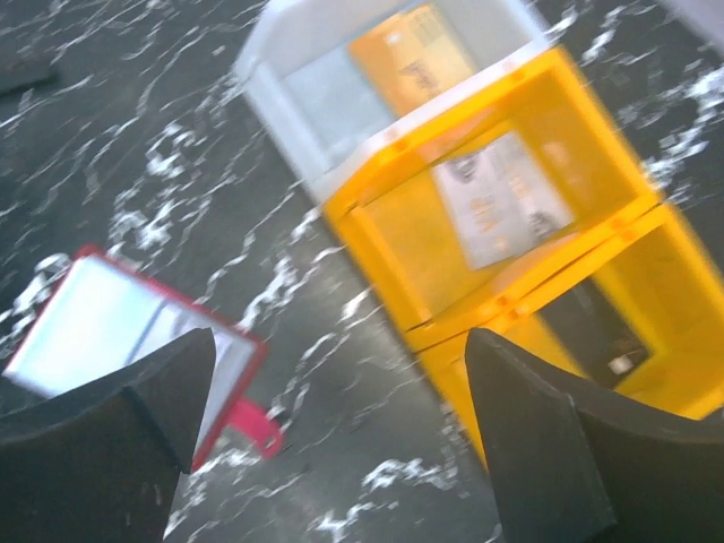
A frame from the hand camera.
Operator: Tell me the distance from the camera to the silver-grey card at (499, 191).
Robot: 38.3 centimetres
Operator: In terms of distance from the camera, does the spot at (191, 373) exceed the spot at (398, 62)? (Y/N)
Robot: N
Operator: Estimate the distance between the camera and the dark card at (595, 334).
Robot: 37.7 centimetres
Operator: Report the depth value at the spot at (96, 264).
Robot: 33.6 centimetres
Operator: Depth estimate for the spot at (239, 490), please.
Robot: 34.7 centimetres
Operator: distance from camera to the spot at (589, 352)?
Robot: 37.5 centimetres
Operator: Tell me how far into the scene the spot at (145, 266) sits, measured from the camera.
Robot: 36.1 centimetres
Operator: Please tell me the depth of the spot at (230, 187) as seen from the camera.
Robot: 37.2 centimetres
